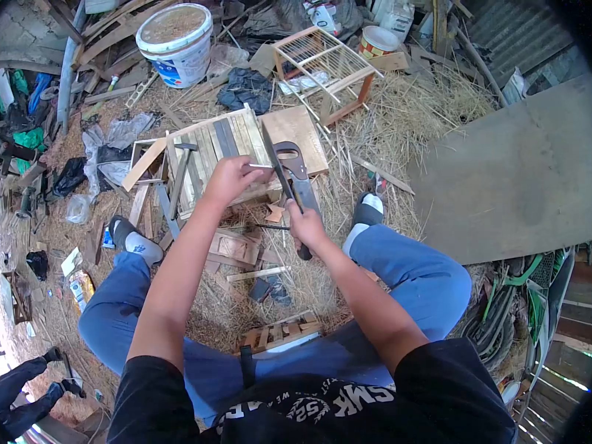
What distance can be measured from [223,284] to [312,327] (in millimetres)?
376

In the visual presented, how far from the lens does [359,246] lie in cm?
72.3

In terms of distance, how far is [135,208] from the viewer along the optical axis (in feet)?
2.526

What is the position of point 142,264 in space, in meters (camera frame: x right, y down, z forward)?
(-0.471, 0.131, 0.577)

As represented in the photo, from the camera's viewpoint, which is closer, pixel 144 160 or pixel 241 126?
pixel 241 126

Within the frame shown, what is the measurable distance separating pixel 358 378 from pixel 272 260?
51.2cm

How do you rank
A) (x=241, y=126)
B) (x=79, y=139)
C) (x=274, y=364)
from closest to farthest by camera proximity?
(x=274, y=364) < (x=241, y=126) < (x=79, y=139)

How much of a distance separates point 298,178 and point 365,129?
0.382 meters

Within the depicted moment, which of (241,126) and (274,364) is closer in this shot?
(274,364)

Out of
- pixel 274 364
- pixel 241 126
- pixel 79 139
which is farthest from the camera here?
pixel 79 139

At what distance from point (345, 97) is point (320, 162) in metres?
0.334

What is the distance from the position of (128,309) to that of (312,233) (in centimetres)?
44.5

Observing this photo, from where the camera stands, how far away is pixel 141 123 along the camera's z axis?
30.83 inches

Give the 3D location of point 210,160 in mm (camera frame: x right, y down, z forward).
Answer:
(-236, -172, 587)

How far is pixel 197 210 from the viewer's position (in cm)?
40.0

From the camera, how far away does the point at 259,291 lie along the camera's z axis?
761mm

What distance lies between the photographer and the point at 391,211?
2.815 ft

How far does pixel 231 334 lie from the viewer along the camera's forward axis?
0.761 metres

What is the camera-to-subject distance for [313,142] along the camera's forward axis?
793 mm

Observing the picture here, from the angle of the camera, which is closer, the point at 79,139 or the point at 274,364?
the point at 274,364

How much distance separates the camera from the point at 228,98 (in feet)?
2.569

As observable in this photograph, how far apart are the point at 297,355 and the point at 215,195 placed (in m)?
0.375

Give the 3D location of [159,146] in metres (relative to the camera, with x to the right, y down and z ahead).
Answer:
(-0.520, -0.298, 0.728)
